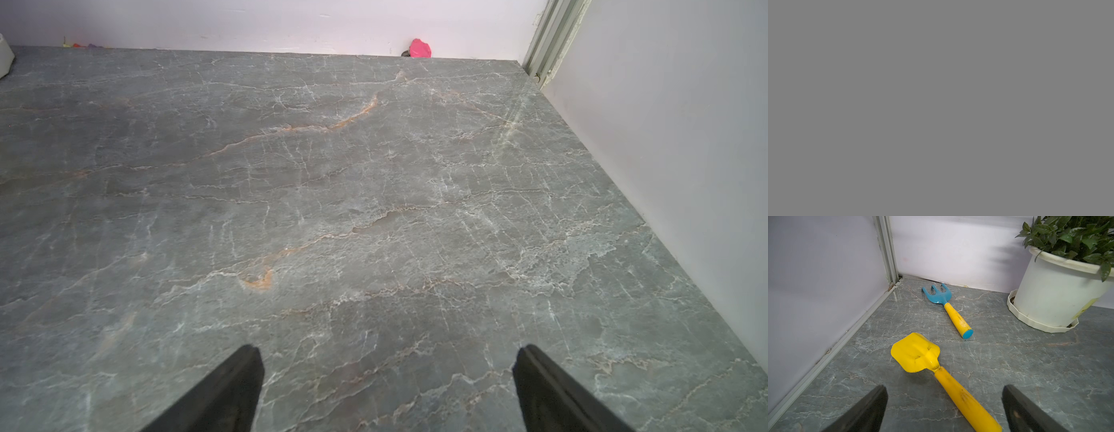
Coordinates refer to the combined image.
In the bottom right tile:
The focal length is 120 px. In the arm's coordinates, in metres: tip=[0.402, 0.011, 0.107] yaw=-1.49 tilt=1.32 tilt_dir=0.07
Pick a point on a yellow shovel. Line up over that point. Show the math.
Yellow shovel: pixel (915, 352)
Going straight down, the gripper lands at: (938, 423)
Gap right in the image ≈ -0.041 m
Gap up in the image ≈ 0.082 m
Image right, in the arm's axes = (cos(yaw), sin(yaw)) = (cos(-1.49), sin(-1.49)) = (0.081, -0.997)
Image up, in the arm's axes = (-sin(yaw), cos(yaw)) = (0.997, 0.081)
Move = gap right * image right + gap up * image up = -0.041 * (0.081, -0.997) + 0.082 * (0.997, 0.081) = (0.078, 0.048) m
New position = tip + move = (0.402, 0.011) + (0.078, 0.048) = (0.480, 0.059) m
Length of the move = sqrt(0.078^2 + 0.048^2) = 0.092 m
Lined up to begin with (within 0.02 m)? 0.092 >= 0.02, so no
